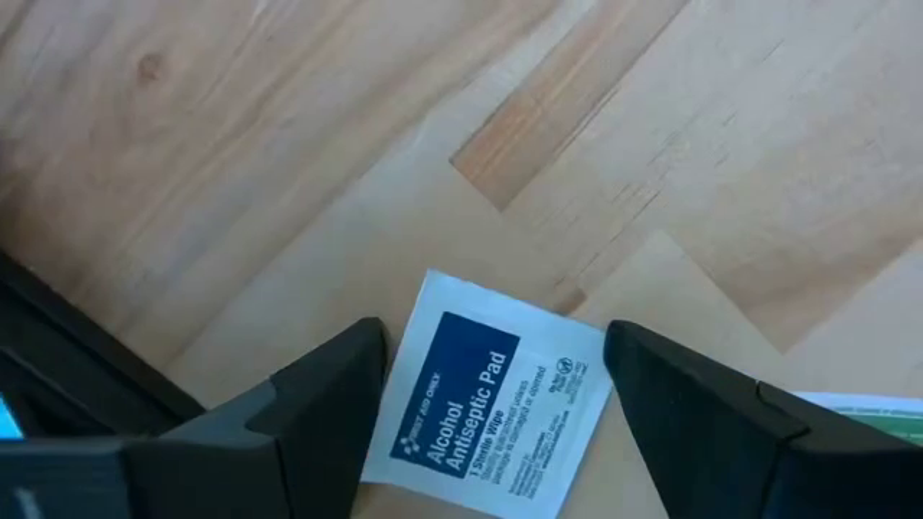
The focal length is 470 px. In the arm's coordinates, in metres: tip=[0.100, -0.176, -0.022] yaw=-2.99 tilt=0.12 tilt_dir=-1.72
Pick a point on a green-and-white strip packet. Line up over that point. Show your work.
Green-and-white strip packet: at (891, 413)
Going straight down, the gripper lands at: (507, 345)
Error right in the picture ≈ 0.093 m
Error up in the picture ≈ -0.018 m
Picture right, in the arm's axes = (cos(yaw), sin(yaw)) = (cos(-2.99), sin(-2.99)) = (-0.989, -0.151)
Picture up, in the arm's axes = (-sin(yaw), cos(yaw)) = (0.151, -0.989)
Move = error right · picture right + error up · picture up = 0.093 · (-0.989, -0.151) + (-0.018) · (0.151, -0.989) = (-0.095, 0.004) m
New position = tip + move = (0.100, -0.176) + (-0.095, 0.004) = (0.005, -0.172) m
Length of the move = √((-0.095)² + 0.004²) = 0.095 m
Already lined up (within 0.02 m)? 0.095 ≥ 0.02, so no
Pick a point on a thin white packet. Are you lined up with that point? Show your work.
Thin white packet: at (498, 388)
Going straight down, the gripper lands at: (507, 345)
Error right in the picture ≈ -0.003 m
Error up in the picture ≈ -0.011 m
Picture right, in the arm's axes = (cos(yaw), sin(yaw)) = (cos(-2.99), sin(-2.99)) = (-0.989, -0.151)
Picture up, in the arm's axes = (-sin(yaw), cos(yaw)) = (0.151, -0.989)
Move = error right · picture right + error up · picture up = -0.003 · (-0.989, -0.151) + (-0.011) · (0.151, -0.989) = (0.001, 0.011) m
New position = tip + move = (0.100, -0.176) + (0.001, 0.011) = (0.101, -0.165) m
Length of the move = √(0.001² + 0.011²) = 0.011 m
Lined up (within 0.02 m)? 0.011 < 0.02, so yes
